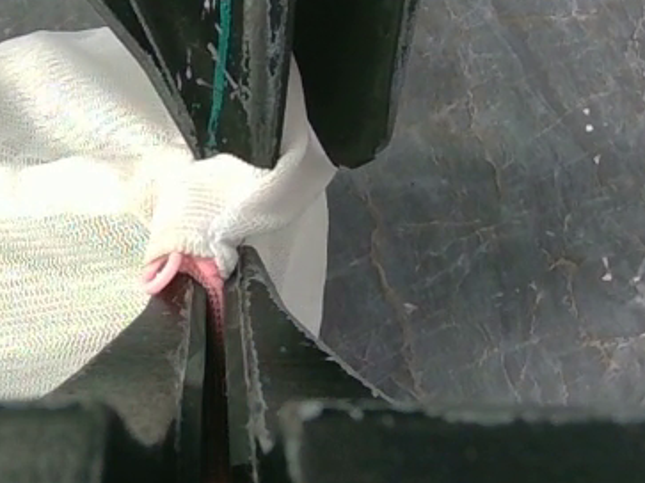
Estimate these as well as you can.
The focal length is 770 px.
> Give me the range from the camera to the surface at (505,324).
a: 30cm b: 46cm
a
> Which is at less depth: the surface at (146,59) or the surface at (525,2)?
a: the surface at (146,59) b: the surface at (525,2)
a
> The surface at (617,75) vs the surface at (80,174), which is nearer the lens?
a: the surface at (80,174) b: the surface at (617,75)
a
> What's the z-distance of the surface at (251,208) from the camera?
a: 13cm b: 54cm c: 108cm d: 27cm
a
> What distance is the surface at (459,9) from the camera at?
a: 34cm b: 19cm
a
